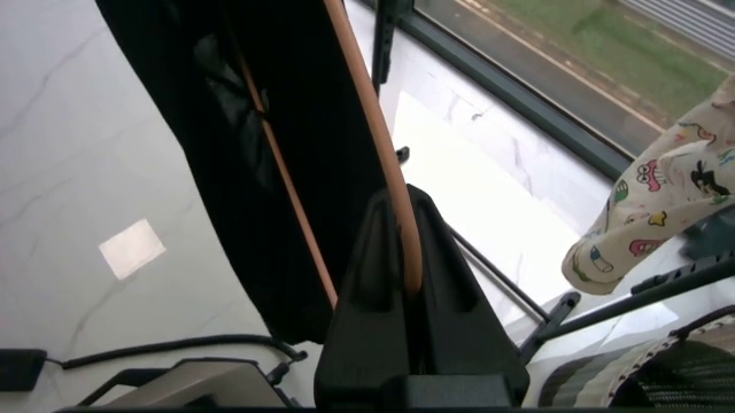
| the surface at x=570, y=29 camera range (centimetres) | 117.5 |
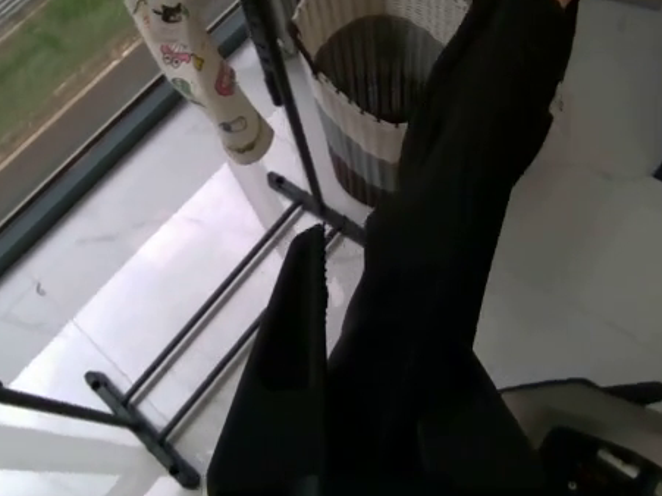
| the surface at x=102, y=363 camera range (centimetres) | 113.6 |
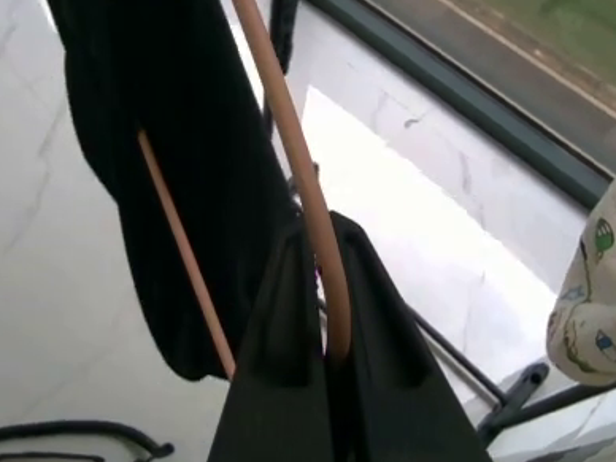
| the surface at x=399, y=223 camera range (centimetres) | 123.9 |
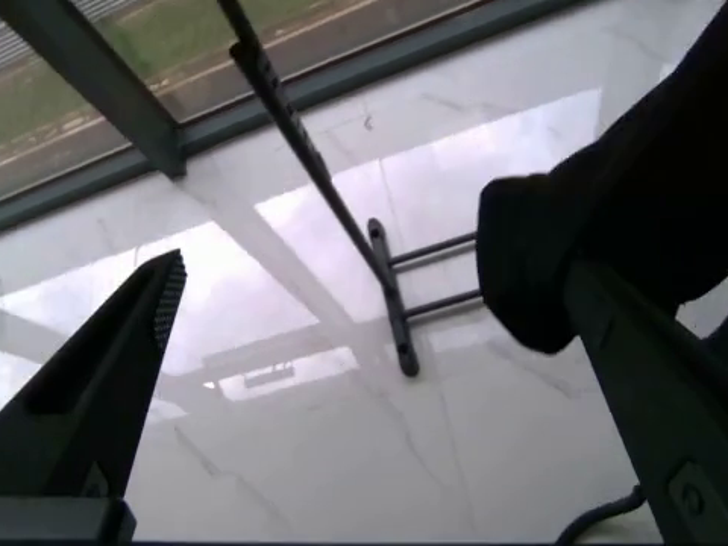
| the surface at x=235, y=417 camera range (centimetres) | 111.9 |
